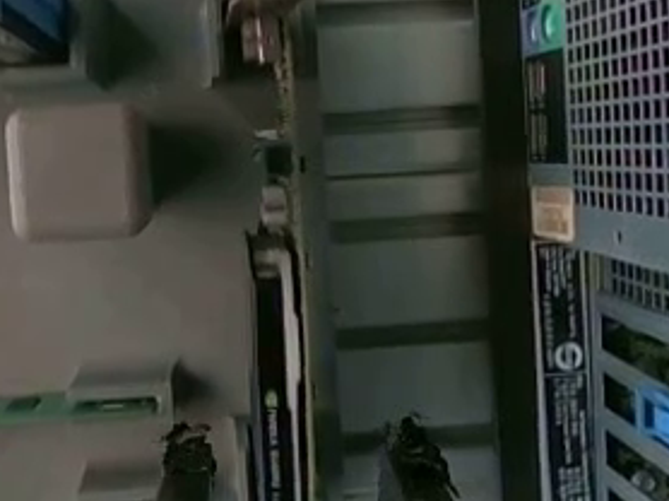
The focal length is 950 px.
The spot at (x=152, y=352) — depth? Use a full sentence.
The camera sees the spot at (x=152, y=352) at a depth of 34.3 centimetres.
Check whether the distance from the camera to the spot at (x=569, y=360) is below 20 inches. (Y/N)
Y
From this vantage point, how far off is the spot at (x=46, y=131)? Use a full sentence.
In this image, the depth of the spot at (x=46, y=131) is roughly 19.6 centimetres.
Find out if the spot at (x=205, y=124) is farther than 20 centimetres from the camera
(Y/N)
Y
